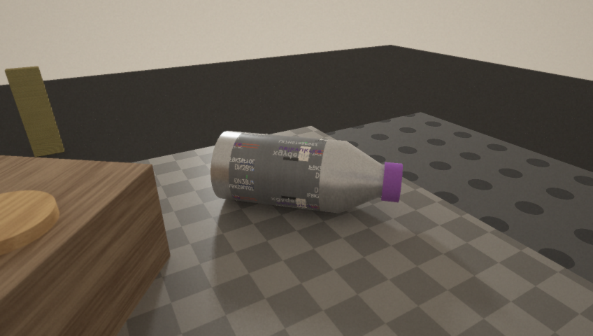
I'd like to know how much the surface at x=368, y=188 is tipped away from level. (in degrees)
86 deg
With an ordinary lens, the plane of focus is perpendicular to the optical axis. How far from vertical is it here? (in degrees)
26 deg
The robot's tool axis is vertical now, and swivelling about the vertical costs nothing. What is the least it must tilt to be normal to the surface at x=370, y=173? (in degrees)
53 deg
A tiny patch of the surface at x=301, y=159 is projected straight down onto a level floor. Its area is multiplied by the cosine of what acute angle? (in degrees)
43 deg
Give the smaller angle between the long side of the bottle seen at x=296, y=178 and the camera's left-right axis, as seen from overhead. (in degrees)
14 deg
